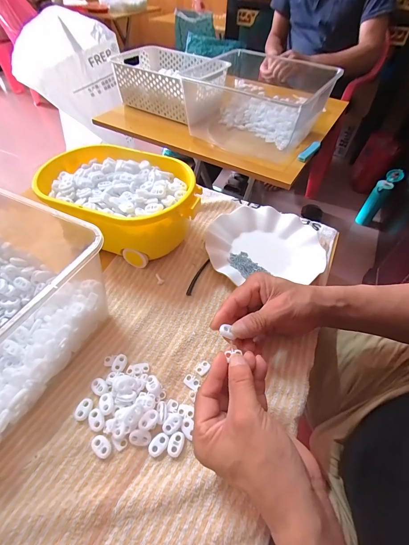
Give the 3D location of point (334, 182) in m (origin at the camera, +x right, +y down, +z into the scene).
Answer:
(0.711, -0.494, 1.461)

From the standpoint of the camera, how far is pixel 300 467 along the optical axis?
0.20 metres

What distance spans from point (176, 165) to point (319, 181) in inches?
49.68

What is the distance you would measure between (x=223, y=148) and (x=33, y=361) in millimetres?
607

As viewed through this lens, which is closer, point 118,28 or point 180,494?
point 180,494

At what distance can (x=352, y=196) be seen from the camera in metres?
1.50

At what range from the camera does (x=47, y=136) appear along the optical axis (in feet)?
6.79

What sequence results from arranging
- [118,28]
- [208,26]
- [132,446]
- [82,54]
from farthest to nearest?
1. [118,28]
2. [208,26]
3. [82,54]
4. [132,446]

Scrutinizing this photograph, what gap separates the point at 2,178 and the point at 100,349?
1.88 m

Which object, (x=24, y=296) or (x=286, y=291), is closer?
(x=286, y=291)

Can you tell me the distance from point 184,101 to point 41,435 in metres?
0.74

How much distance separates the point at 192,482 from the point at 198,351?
0.13 metres

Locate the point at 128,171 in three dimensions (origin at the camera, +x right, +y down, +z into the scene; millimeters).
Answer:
(-119, -159, 421)

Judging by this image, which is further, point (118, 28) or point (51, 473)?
point (118, 28)

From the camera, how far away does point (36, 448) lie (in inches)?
10.72

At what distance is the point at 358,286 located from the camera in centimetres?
33.3

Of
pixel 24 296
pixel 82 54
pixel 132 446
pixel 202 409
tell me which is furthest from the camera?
pixel 82 54

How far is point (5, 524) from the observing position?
9.29 inches

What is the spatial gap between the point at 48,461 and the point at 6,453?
0.147 feet

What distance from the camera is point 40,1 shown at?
1.51m

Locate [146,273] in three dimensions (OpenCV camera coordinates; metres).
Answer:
(-0.091, 0.002, 0.417)

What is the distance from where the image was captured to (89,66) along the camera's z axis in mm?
1060

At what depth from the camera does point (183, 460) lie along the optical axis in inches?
10.55
